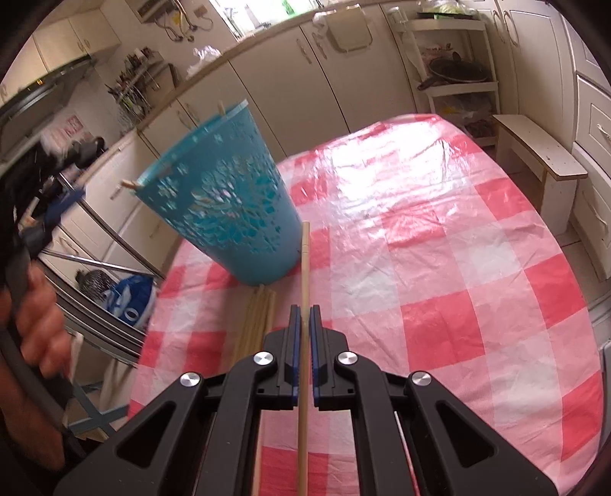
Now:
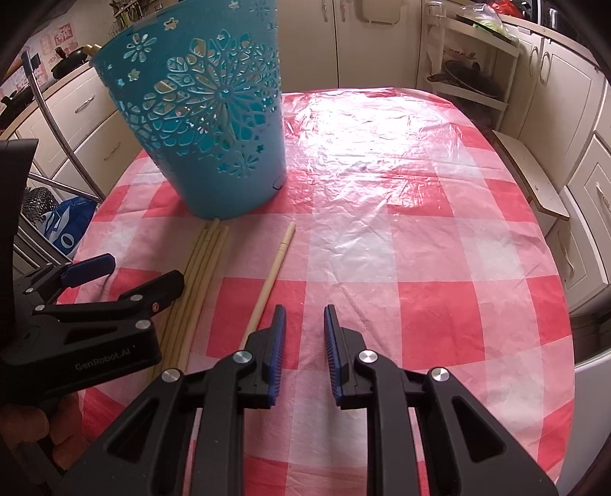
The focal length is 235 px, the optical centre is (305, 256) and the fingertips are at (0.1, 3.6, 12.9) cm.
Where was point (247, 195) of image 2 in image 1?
[278, 263]
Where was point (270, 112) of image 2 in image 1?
[276, 201]
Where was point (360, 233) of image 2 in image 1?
[368, 273]
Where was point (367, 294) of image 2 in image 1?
[377, 320]
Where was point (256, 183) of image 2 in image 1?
[283, 252]
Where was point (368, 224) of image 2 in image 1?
[374, 264]
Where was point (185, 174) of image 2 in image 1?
[229, 259]
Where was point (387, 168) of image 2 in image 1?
[385, 209]
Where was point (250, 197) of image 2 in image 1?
[281, 263]
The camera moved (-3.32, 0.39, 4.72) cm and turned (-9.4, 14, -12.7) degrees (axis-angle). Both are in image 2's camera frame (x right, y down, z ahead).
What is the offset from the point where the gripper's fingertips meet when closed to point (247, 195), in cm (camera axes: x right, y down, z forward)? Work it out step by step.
Match in image 1: (278, 263)
Lens distortion: too large to triangulate
Depth ≈ 16.1 cm
Right of the camera ≈ -4.2 cm
Down from the camera ≈ -4.3 cm
From the fingertips = (right, down, depth) − fingertips = (-4.2, -4.3, 16.1) − (0.1, 3.6, 12.9) = (-4.3, -7.9, 3.2) cm
Between the fingers? no
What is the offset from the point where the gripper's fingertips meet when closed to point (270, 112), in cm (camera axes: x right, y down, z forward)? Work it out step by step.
Match in image 1: (276, 201)
Lens distortion: too large to triangulate
Depth ≈ 12.7 cm
Right of the camera ≈ -2.2 cm
Down from the camera ≈ -9.0 cm
From the fingertips = (right, down, depth) − fingertips = (-2.2, -9.0, 12.7) − (0.1, 3.6, 12.9) = (-2.3, -12.6, -0.2) cm
Between the fingers? no
